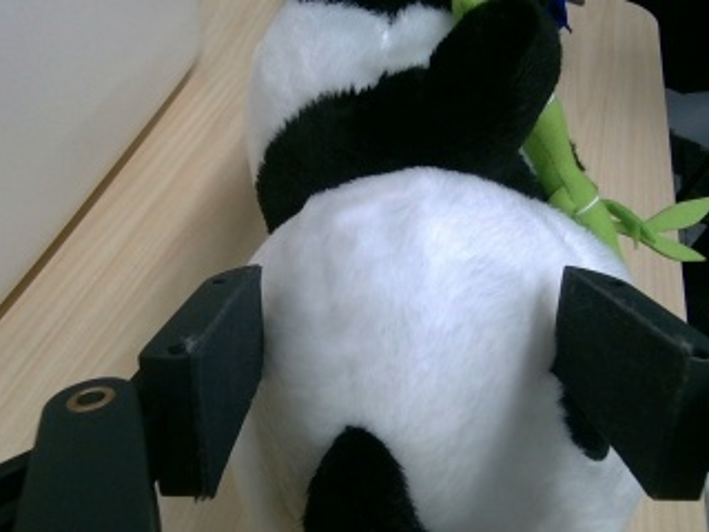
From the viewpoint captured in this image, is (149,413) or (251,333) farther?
(251,333)

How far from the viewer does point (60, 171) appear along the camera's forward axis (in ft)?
0.675

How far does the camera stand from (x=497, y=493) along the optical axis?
0.090 metres

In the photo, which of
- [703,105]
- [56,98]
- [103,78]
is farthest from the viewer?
[703,105]

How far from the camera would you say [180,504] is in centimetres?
17.8

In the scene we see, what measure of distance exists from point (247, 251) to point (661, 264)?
235 mm

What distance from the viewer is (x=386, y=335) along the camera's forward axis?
0.091m

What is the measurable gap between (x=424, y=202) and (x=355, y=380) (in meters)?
0.039

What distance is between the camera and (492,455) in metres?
0.090

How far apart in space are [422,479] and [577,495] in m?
0.031

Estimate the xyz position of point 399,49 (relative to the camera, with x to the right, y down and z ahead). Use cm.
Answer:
(1.4, -6.4, 14.1)

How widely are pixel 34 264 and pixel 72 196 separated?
3.4 centimetres

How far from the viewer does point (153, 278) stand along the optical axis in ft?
0.740

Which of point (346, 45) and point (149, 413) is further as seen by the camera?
point (346, 45)

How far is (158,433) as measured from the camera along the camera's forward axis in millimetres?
68

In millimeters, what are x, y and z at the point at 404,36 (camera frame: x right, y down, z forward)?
(15, -68, 141)

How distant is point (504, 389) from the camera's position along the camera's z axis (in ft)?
0.302

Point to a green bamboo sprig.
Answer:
(574, 185)
